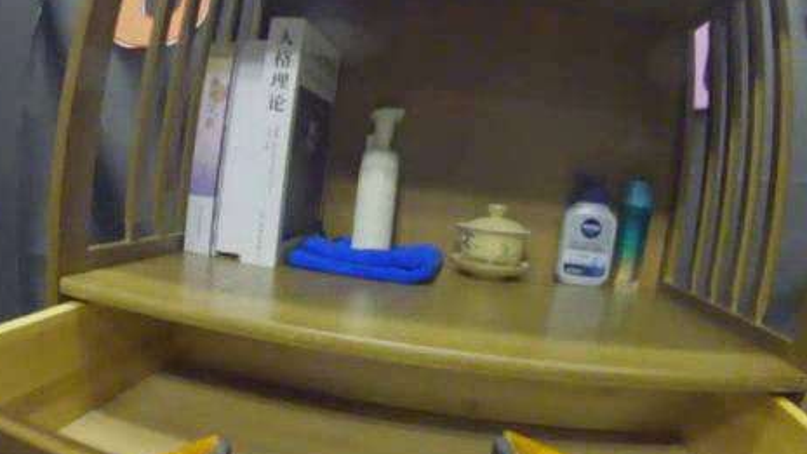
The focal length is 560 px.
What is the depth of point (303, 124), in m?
0.558
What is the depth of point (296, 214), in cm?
58.2
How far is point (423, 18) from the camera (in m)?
0.653
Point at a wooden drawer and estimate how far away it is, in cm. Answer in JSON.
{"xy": [35, 404], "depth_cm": 31.2}
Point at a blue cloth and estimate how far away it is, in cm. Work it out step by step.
Pixel: (406, 265)
Edge pixels: (289, 255), (440, 265)
Apparent size = sqrt((440 - 289)**2 + (265 - 255)**2) = 151 px
Physical size ~ 14.4 cm
Depth = focal length * physical size / apparent size = 560 * 14.4 / 151 = 53.4 cm
